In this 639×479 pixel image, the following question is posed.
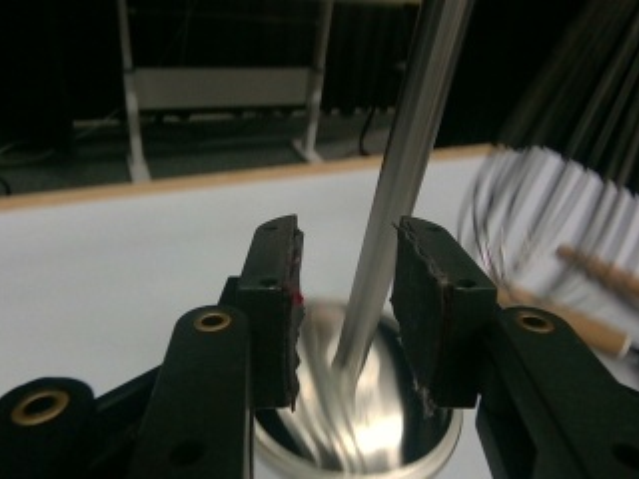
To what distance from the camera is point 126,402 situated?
2.14 inches

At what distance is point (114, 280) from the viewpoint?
0.318 meters

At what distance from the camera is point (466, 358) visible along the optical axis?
0.216 ft

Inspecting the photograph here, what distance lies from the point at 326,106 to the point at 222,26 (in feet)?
2.674

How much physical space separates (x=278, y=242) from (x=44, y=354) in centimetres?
24.6

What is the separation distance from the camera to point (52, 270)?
0.316 metres

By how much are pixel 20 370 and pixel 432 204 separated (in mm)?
401

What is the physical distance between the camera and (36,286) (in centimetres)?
30.2

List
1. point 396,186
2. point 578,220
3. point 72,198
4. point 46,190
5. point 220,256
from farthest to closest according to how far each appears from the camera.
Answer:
point 46,190
point 578,220
point 72,198
point 220,256
point 396,186

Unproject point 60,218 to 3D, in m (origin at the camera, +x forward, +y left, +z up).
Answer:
(0.369, 0.225, 0.018)

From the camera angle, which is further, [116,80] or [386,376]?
[116,80]

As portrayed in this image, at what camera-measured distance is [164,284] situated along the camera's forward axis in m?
0.322

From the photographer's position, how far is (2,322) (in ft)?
0.894

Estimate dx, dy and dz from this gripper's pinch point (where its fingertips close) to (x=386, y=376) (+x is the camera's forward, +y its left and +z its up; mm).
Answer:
(164, -36, -85)

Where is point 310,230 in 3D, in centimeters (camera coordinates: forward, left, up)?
(41.0, 0.9, 0.8)

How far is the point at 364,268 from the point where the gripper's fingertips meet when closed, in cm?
11.2

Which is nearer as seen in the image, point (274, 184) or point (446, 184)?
point (274, 184)

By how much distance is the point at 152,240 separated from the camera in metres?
0.363

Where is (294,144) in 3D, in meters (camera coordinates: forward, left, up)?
(2.064, 0.120, 0.451)

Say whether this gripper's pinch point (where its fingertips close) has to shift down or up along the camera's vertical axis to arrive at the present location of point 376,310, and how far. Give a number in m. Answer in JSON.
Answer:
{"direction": "down", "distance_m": 0.036}

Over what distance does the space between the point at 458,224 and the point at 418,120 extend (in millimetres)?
303

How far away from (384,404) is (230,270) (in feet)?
0.522

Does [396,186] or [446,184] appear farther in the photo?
[446,184]

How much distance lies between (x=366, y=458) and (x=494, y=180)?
1.425 ft

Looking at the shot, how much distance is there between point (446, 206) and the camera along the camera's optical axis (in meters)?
0.489

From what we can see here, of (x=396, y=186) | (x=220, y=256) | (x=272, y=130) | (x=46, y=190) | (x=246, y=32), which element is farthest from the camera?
(x=272, y=130)

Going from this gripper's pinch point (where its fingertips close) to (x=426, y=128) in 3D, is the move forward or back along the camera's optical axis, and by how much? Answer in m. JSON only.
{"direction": "forward", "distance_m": 0.068}
